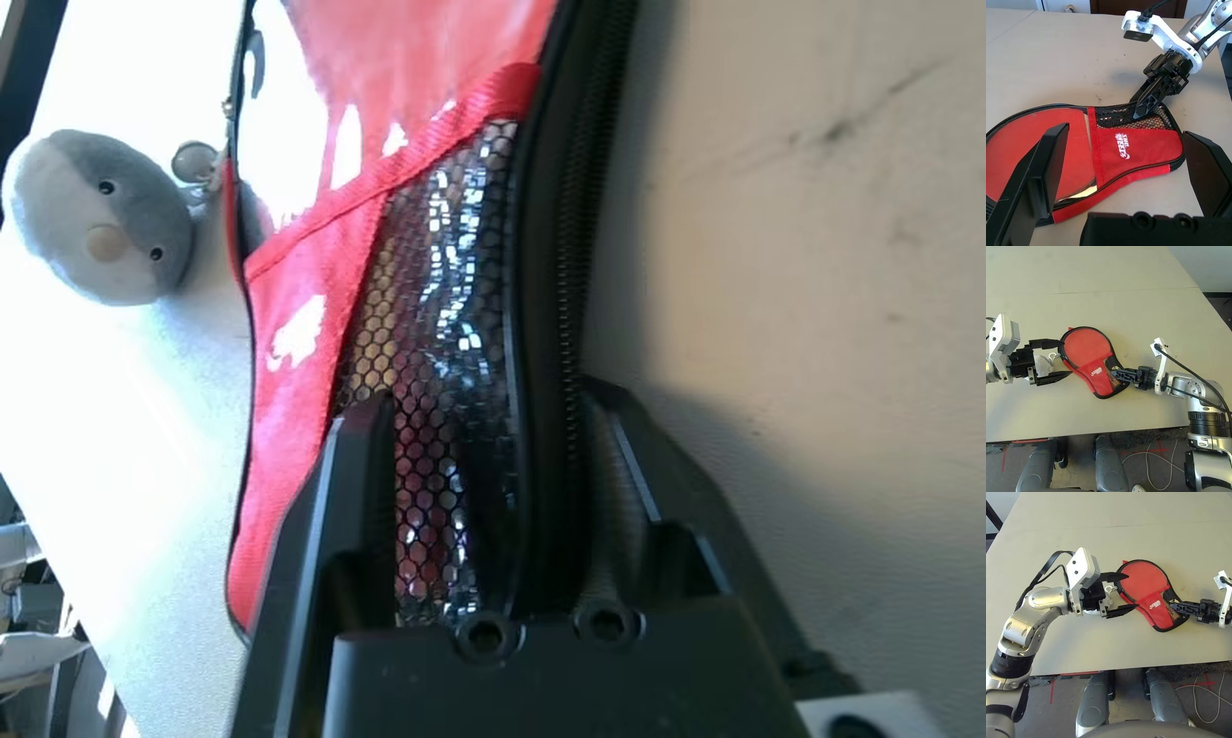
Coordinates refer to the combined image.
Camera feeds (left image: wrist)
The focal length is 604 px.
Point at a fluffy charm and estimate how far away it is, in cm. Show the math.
Position in the image: (100, 216)
Edge pixels: (64, 282), (140, 154)
Apparent size = √((140 - 64)² + (282 - 154)²) = 149 px
True size ≈ 5.9 cm
Distance = focal length × true size / apparent size = 604 × 5.9 / 149 = 23.9 cm
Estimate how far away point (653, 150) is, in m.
0.128
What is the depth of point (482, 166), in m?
0.129
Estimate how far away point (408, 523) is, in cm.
12.7
